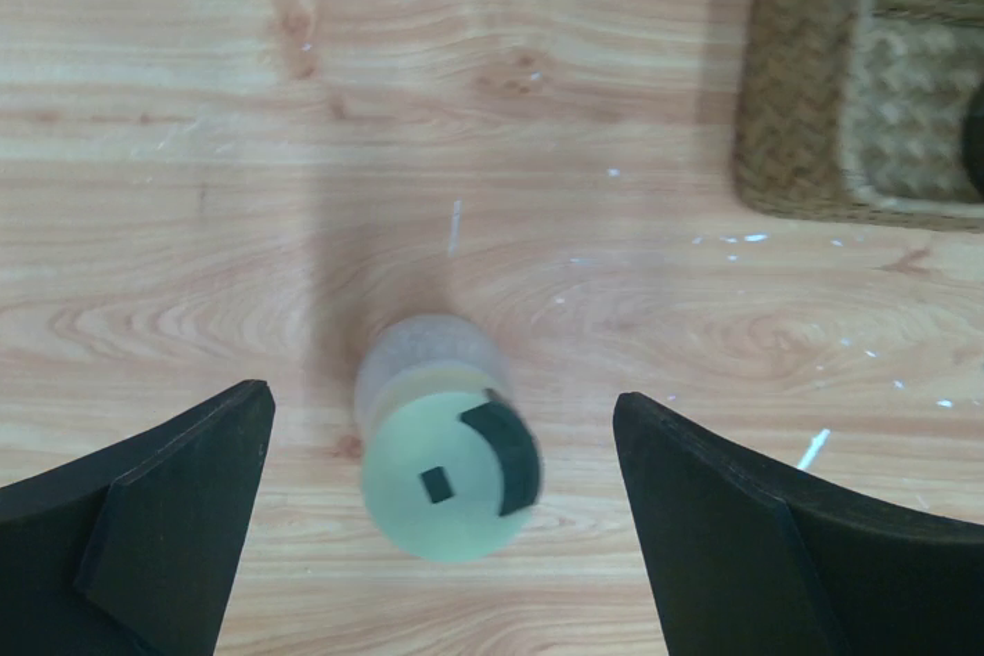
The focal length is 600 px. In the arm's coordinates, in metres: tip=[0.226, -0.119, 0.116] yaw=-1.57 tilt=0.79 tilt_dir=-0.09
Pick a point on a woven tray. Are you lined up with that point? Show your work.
Woven tray: at (930, 36)
Where the gripper would land if it went straight down: (439, 403)
Gap right in the image ≈ 0.215 m
Gap up in the image ≈ 0.137 m
Image right, in the arm's axes = (cos(yaw), sin(yaw)) = (cos(-1.57), sin(-1.57)) = (0.001, -1.000)
Image up, in the arm's axes = (-sin(yaw), cos(yaw)) = (1.000, 0.001)
Move = gap right · image right + gap up · image up = 0.215 · (0.001, -1.000) + 0.137 · (1.000, 0.001) = (0.137, -0.215) m
New position = tip + move = (0.226, -0.119) + (0.137, -0.215) = (0.363, -0.334) m
Distance to move = √(0.137² + (-0.215)²) = 0.255 m
Lined up (within 0.02 m)? 0.255 ≥ 0.02, so no
